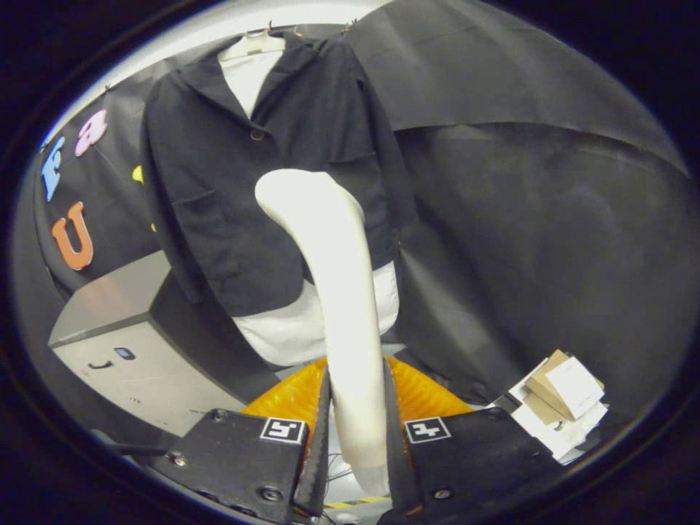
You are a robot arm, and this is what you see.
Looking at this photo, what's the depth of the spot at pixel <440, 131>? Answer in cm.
48.1cm
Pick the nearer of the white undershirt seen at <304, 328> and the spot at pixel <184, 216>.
the spot at pixel <184, 216>
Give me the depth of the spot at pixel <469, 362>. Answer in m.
0.845m
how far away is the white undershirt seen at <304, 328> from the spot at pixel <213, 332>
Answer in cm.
21.1cm
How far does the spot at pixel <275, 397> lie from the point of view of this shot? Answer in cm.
8.9cm
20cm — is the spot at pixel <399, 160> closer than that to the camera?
no
